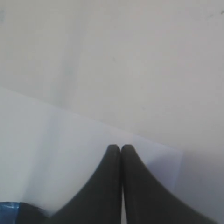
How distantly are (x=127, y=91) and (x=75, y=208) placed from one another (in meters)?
0.088

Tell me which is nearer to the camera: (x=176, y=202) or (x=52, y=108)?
(x=176, y=202)

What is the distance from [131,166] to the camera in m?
0.092

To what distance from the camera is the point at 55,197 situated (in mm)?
148

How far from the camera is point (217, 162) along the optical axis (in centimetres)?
11.4

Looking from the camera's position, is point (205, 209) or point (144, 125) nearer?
point (205, 209)

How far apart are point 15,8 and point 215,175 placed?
212 millimetres

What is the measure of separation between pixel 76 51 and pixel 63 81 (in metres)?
0.024

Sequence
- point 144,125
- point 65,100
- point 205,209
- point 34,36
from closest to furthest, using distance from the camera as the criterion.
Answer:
point 205,209 → point 144,125 → point 65,100 → point 34,36

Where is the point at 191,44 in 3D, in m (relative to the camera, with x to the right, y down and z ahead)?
(0.047, -0.039, 0.133)

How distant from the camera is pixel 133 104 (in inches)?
5.49

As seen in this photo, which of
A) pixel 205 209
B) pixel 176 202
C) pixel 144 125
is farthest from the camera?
pixel 144 125

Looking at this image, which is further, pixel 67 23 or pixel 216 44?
pixel 67 23

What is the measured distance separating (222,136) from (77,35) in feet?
0.400

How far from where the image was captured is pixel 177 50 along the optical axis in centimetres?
13.6

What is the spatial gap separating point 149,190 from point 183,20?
0.109 meters

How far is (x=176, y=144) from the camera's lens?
124 mm

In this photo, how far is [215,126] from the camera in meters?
0.118

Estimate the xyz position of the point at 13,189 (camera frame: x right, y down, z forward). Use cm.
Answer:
(-6.7, 5.3, 16.3)

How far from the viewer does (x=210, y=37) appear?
0.426 feet

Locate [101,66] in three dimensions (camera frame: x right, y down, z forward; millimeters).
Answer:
(-7, -31, 156)

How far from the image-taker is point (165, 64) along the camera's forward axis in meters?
0.137

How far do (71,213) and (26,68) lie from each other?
0.149 metres
